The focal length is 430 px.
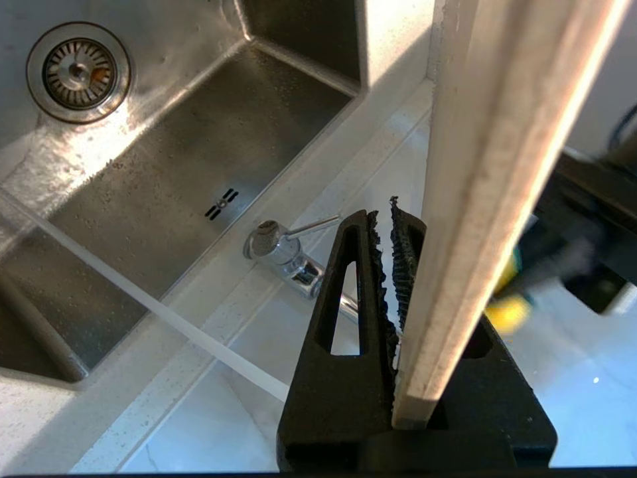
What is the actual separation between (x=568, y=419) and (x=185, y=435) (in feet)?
1.577

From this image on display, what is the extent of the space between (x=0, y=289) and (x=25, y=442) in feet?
0.571

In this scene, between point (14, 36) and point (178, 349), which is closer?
point (14, 36)

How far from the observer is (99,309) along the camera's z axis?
1.635 feet

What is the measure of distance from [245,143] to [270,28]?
0.184 meters

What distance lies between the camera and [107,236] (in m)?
0.523

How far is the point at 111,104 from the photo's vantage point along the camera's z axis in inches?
20.95

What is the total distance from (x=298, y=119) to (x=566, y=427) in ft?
1.694

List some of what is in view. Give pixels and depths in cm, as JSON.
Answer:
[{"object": "sink", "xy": [138, 179], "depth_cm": 54.7}, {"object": "drain strainer", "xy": [79, 70], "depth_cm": 48.3}]

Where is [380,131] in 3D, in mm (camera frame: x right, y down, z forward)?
(98, -169, 671)

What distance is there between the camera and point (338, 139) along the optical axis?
0.586m

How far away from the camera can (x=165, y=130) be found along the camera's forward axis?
0.573m

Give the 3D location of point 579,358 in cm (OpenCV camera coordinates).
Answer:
(34.1, 15.6, 53.5)

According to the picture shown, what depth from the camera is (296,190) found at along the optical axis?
579mm

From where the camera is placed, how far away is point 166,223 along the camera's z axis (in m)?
0.524

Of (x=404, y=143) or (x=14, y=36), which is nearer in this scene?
(x=14, y=36)

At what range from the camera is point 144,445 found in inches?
21.53

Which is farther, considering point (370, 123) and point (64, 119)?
point (370, 123)
